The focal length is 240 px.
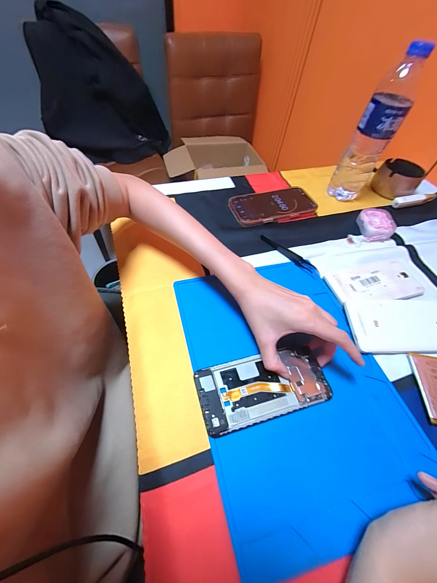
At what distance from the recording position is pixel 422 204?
21.15 inches

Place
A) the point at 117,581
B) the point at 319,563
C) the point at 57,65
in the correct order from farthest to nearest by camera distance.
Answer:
1. the point at 57,65
2. the point at 117,581
3. the point at 319,563

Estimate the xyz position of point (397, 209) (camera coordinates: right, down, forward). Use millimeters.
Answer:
(379, -172, 534)

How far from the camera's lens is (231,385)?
0.272 meters

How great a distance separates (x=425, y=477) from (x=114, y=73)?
1457mm

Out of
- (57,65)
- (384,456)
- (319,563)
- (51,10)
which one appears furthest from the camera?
(57,65)

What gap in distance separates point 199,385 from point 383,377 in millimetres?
228

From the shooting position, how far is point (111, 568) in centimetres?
28.0

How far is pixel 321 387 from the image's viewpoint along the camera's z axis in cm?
27.8

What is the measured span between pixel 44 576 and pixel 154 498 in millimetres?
134

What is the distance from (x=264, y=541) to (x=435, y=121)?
0.771 meters

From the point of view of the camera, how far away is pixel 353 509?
219 mm

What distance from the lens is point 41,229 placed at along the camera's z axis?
0.217m

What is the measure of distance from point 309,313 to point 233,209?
28.3cm

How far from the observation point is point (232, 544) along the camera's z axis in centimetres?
19.6

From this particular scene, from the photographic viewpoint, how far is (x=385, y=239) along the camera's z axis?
450mm

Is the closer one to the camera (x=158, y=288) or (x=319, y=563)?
(x=319, y=563)

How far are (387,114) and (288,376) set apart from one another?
440 millimetres

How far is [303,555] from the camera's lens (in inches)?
7.74

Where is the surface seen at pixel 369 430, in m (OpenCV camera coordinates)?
(0.166, 0.155, 0.266)

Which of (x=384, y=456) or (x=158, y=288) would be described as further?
(x=158, y=288)

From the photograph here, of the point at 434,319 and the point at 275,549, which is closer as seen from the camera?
the point at 275,549

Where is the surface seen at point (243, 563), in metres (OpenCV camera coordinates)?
(0.020, 0.226, 0.189)
